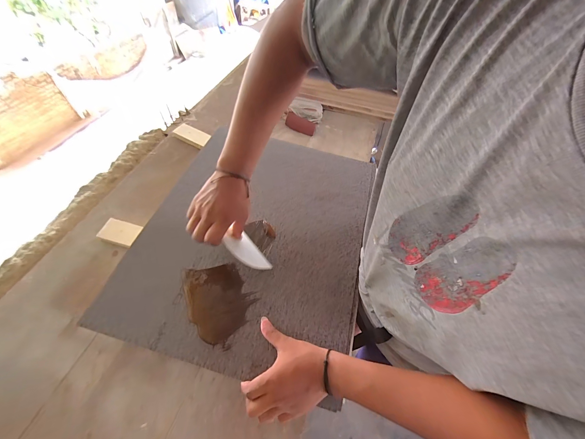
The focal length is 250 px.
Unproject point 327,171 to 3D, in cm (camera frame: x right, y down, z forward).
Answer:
(8.7, -11.8, 62.4)

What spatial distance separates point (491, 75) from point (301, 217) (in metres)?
0.40

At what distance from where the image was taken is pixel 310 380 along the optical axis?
13.49 inches

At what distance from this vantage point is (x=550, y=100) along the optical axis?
5.74 inches

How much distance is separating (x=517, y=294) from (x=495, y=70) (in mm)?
156

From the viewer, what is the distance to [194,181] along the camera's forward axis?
55.4 centimetres

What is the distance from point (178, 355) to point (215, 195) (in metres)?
0.25

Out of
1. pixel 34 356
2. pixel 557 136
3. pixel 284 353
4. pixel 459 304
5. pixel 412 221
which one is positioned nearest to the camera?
pixel 557 136

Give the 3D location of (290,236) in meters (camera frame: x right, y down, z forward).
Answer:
(-0.005, 0.034, 0.517)

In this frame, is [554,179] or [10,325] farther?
[10,325]

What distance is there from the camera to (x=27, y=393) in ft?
1.34

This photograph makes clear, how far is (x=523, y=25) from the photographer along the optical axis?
0.527ft

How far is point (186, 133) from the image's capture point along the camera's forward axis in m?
0.75

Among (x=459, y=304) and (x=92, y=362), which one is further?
(x=92, y=362)

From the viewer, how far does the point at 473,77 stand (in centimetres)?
18.4

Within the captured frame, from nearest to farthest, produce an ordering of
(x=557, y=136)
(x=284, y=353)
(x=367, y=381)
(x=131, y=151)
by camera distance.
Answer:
1. (x=557, y=136)
2. (x=367, y=381)
3. (x=284, y=353)
4. (x=131, y=151)

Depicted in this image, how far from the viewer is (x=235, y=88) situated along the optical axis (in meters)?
0.87

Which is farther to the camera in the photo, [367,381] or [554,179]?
[367,381]

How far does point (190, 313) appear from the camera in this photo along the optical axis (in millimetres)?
419

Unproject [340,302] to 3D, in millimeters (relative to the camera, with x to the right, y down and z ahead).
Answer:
(86, 147, 449)

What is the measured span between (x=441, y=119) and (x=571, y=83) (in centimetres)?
7.8

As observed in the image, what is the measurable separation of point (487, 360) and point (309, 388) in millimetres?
224
